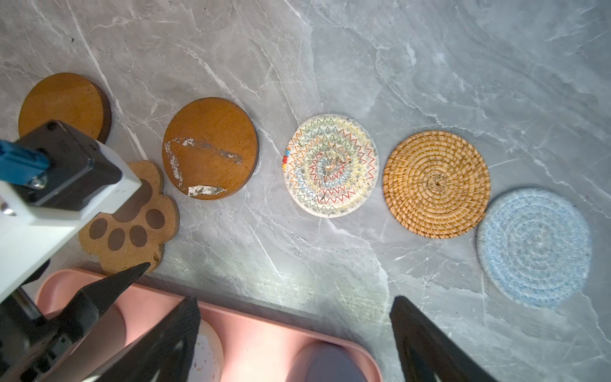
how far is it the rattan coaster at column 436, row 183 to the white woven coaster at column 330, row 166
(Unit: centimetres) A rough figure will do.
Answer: 11cm
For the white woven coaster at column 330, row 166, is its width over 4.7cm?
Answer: yes
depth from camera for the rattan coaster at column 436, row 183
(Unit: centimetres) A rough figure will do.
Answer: 22cm
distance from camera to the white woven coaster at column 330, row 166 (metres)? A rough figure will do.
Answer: 0.23m
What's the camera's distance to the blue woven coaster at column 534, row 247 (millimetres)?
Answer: 211mm
